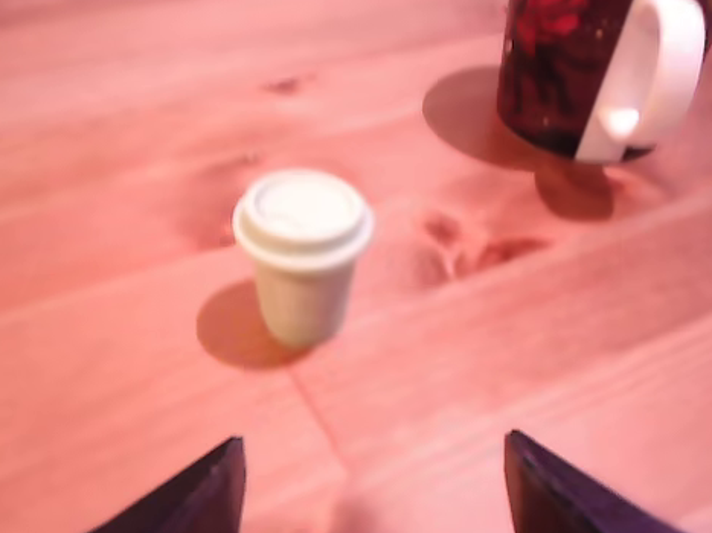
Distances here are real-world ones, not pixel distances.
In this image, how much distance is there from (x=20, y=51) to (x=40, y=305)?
0.166 meters

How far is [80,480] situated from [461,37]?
0.900 ft

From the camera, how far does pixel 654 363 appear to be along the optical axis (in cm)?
20.2

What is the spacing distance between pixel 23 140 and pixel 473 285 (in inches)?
7.02

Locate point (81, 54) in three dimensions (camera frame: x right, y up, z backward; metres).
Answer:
(-0.124, 0.096, -0.317)

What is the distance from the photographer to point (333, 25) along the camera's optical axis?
352mm

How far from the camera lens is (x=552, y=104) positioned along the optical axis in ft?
0.870

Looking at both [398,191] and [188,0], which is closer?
[398,191]

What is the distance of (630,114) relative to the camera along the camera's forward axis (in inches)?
9.85

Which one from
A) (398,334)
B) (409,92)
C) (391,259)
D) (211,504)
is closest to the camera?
(211,504)

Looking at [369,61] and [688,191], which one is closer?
[688,191]

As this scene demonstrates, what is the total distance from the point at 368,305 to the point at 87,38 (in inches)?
8.26

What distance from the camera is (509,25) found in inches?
10.62

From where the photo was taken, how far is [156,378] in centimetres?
18.8

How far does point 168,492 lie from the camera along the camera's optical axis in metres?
0.105

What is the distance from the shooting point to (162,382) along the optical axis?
0.187 m

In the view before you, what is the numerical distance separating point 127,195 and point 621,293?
6.69 inches

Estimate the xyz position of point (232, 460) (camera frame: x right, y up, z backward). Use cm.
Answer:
(-2.2, -3.4, -12.0)

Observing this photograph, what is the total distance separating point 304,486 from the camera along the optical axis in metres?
0.167

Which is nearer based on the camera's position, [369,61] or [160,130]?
[160,130]

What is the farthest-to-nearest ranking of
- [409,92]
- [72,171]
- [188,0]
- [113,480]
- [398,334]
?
[188,0], [409,92], [72,171], [398,334], [113,480]

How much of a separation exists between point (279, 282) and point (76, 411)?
6.3 cm

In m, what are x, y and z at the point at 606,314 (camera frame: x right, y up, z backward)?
(0.077, -0.015, -0.216)
